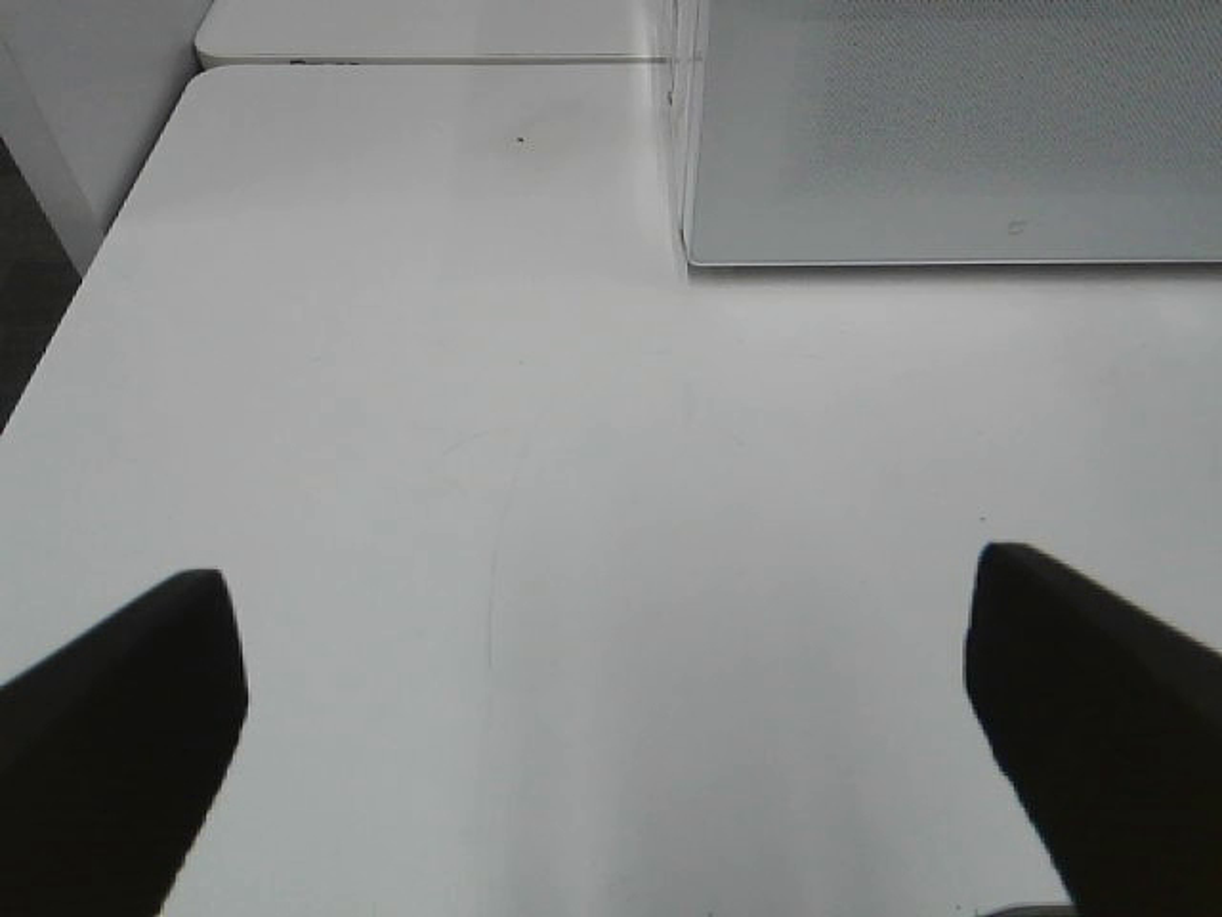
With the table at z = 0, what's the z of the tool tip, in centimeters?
25 centimeters
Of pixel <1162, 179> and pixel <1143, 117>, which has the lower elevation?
pixel <1162, 179>
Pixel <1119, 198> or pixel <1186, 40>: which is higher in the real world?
pixel <1186, 40>
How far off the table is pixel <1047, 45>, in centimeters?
14 centimeters
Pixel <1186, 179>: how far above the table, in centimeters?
7 centimeters
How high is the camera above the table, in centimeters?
37 centimeters
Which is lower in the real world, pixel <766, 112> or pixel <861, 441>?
pixel <861, 441>
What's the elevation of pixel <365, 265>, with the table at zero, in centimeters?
0 centimeters
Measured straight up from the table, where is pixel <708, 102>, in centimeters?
12 centimeters
